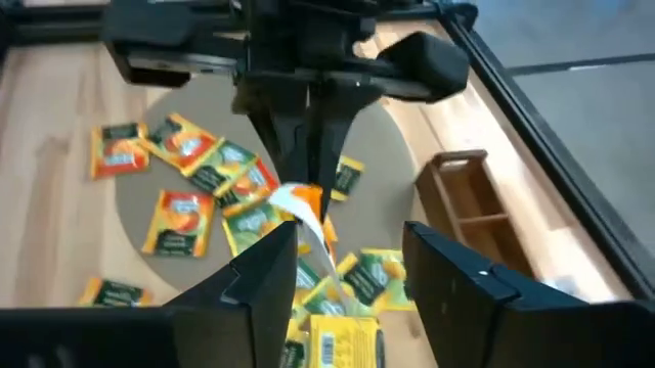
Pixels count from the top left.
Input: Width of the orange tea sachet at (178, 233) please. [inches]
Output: Best guess: 2.6 in.
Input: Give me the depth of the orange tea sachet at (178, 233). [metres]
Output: The camera is 0.368 m from the orange tea sachet at (178, 233).
